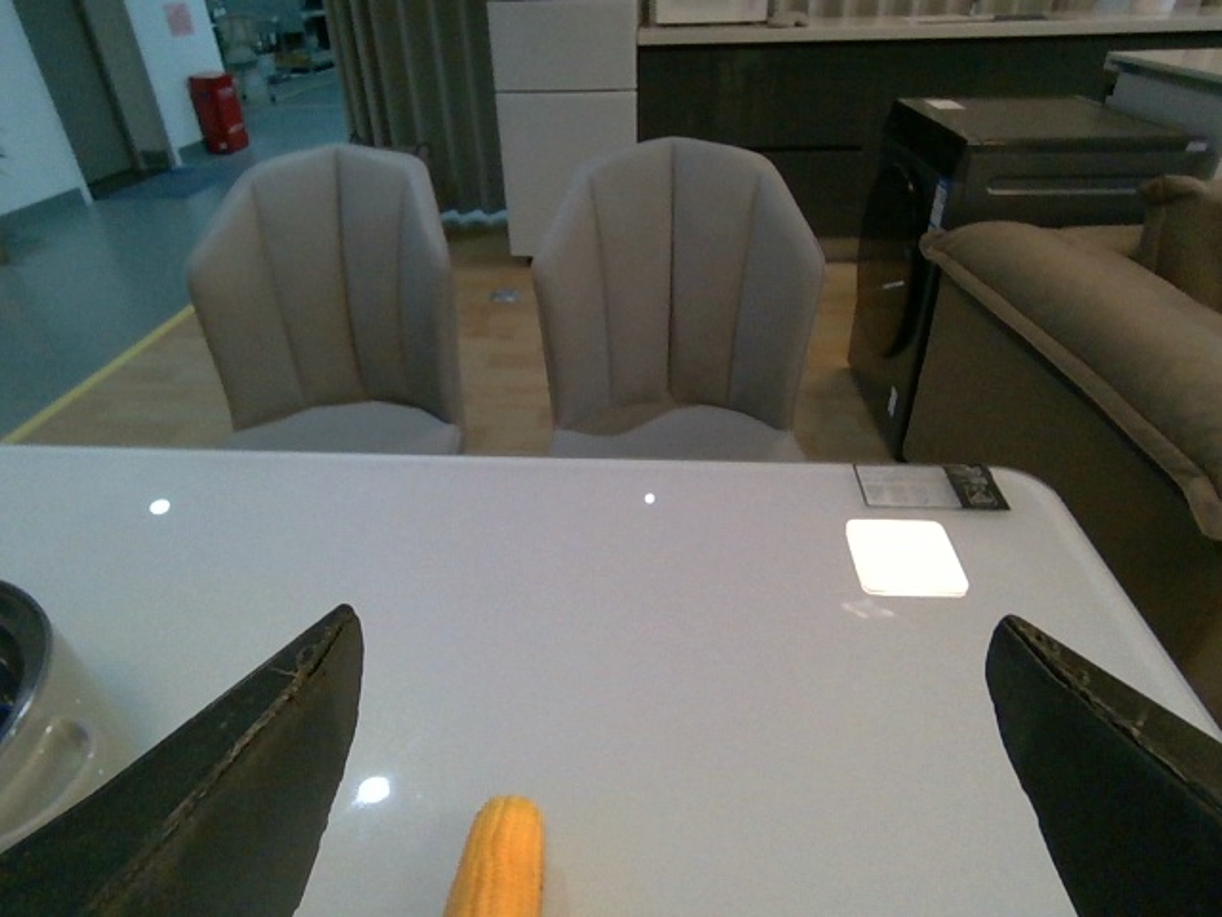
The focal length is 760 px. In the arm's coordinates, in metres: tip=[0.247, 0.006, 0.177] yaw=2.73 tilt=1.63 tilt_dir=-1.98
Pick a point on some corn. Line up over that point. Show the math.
Corn: at (497, 858)
Where the gripper would land: below the picture
Gap right in the picture ≈ -0.072 m
Gap up in the picture ≈ 0.165 m
Picture right, in the arm's axes = (cos(yaw), sin(yaw)) = (cos(2.73), sin(2.73)) = (-0.916, 0.400)
Picture up, in the arm's axes = (-sin(yaw), cos(yaw)) = (-0.400, -0.916)
Move = gap right · picture right + gap up · picture up = -0.072 · (-0.916, 0.400) + 0.165 · (-0.400, -0.916) = (0.000, -0.180) m
Target = tip + move = (0.247, 0.006) + (0.000, -0.180) = (0.247, -0.174) m
Distance to move = √(0.000² + (-0.180)²) = 0.180 m
Lined up to begin with (within 0.02 m)? 0.180 ≥ 0.02, so no
